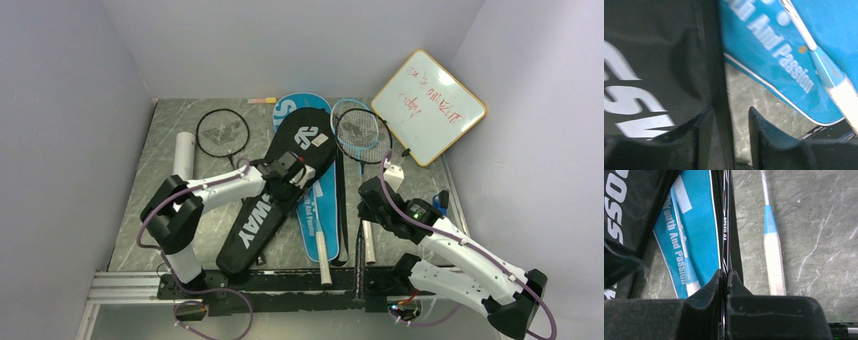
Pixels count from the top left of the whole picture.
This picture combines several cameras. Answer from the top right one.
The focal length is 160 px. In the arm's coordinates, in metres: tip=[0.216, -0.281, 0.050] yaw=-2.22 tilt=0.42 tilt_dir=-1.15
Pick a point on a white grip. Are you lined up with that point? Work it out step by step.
White grip: pixel (852, 107)
Spot straight below the gripper: (725, 91)
Gap right in the picture ≈ 0.144 m
Gap up in the picture ≈ -0.020 m
Picture right, in the arm's axes = (cos(yaw), sin(yaw)) = (cos(-2.22), sin(-2.22)) = (-0.605, -0.797)
Picture up, in the arm's axes = (-sin(yaw), cos(yaw)) = (0.797, -0.605)
Move = gap right × picture right + gap up × picture up = 0.144 × (-0.605, -0.797) + (-0.020) × (0.797, -0.605) = (-0.103, -0.103) m
New position = tip + move = (0.216, -0.281) + (-0.103, -0.103) = (0.113, -0.384) m
Length of the move = √((-0.103)² + (-0.103)²) = 0.146 m
Lined up (within 0.02 m)? 0.146 ≥ 0.02, so no
